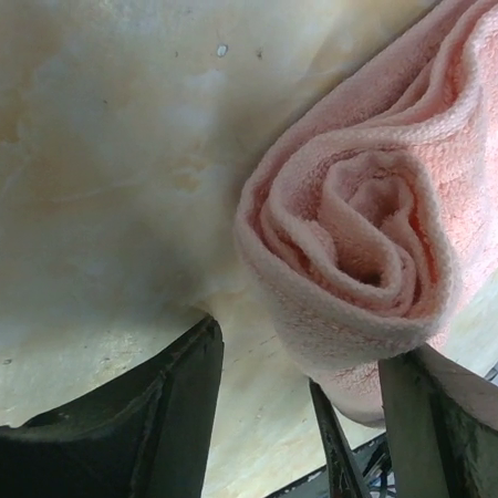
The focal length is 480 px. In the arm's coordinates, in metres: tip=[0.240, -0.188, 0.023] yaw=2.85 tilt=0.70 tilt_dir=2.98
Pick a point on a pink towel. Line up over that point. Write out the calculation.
Pink towel: pixel (424, 172)
Where the gripper would land: (261, 293)
Error right in the image ~ 0.027 m
Error up in the image ~ 0.054 m
Image right, in the arm's axes = (cos(yaw), sin(yaw)) = (cos(2.85), sin(2.85)) = (-0.958, 0.287)
Image up, in the arm's axes = (-sin(yaw), cos(yaw)) = (-0.287, -0.958)
Move = error right * image right + error up * image up = 0.027 * (-0.958, 0.287) + 0.054 * (-0.287, -0.958) = (-0.041, -0.044) m
Goal = tip + move = (0.240, -0.188) + (-0.041, -0.044) = (0.199, -0.232) m
Length of the move = sqrt((-0.041)**2 + (-0.044)**2) = 0.060 m
Lined up before the move (within 0.02 m)? 0.060 >= 0.02, so no
